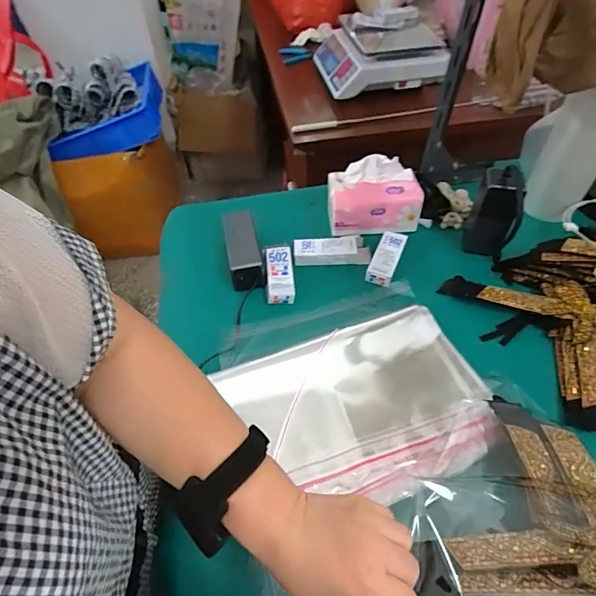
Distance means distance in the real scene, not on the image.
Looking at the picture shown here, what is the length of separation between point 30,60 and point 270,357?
2.099 metres

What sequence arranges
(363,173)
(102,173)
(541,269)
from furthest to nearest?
1. (102,173)
2. (363,173)
3. (541,269)

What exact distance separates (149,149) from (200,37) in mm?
832

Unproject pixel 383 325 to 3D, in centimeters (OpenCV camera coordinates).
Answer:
(11.9, 3.8, 57.7)

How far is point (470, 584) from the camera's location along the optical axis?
346 mm

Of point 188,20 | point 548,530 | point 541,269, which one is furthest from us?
point 188,20

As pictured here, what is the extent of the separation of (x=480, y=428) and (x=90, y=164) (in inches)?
60.09

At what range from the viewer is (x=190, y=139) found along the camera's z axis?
1844mm

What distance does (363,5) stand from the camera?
1379 mm

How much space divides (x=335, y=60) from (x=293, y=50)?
279 mm

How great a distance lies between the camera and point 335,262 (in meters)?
0.672

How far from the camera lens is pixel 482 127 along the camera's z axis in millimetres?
1018

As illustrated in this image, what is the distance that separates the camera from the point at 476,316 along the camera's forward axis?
1.953 feet

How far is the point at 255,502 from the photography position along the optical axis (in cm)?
29.5

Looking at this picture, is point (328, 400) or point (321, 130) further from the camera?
point (321, 130)

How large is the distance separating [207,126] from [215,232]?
1.278 metres

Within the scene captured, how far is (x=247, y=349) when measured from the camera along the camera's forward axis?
0.560 m

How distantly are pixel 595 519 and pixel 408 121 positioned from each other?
915mm

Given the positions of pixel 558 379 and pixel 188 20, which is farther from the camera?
pixel 188 20

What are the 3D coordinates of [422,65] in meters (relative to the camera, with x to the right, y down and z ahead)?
(0.307, -0.576, 1.026)

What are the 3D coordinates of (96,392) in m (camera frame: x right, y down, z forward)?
(-0.144, 0.068, 0.297)

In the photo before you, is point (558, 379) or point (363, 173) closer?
point (558, 379)

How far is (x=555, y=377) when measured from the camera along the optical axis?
52.4 cm
